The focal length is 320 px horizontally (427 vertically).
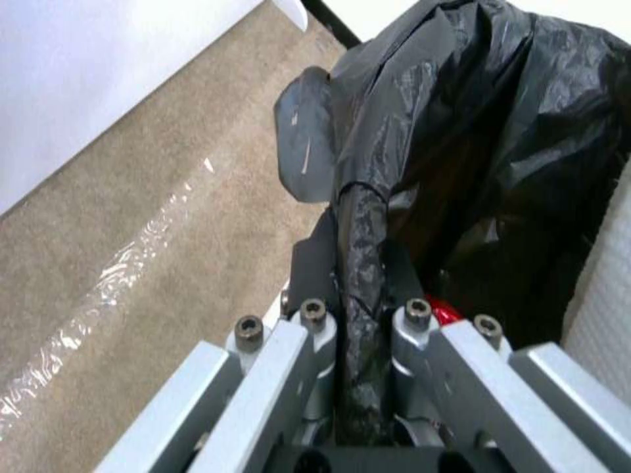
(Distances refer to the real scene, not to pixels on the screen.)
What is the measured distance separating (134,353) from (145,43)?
0.41m

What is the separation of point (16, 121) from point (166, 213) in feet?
0.76

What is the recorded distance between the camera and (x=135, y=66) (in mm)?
587

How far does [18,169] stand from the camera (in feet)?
1.52

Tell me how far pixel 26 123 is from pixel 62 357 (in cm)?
24.8

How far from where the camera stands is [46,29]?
0.40m

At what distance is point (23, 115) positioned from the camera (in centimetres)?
42.8

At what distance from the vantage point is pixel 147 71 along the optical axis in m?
0.63

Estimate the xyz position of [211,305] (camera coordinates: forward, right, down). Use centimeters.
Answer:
(57.8, -18.5, 9.2)

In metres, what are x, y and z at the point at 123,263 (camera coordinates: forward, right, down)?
(0.538, -0.320, 0.033)

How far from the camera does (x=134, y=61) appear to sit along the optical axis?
581 millimetres

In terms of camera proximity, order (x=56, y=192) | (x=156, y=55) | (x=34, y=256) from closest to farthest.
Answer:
(x=34, y=256) < (x=56, y=192) < (x=156, y=55)

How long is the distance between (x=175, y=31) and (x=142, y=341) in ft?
1.52

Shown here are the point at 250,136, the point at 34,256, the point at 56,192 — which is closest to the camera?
the point at 34,256

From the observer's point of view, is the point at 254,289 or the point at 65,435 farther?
the point at 254,289

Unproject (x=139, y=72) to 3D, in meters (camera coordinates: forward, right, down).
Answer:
(0.610, -0.333, -0.235)

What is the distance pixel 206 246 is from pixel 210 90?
0.32 metres

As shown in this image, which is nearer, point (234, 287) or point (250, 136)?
point (234, 287)

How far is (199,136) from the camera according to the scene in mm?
703

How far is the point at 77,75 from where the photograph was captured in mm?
478

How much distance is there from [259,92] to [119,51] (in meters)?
0.36

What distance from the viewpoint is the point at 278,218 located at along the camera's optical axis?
2.355ft

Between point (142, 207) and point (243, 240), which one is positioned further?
point (243, 240)
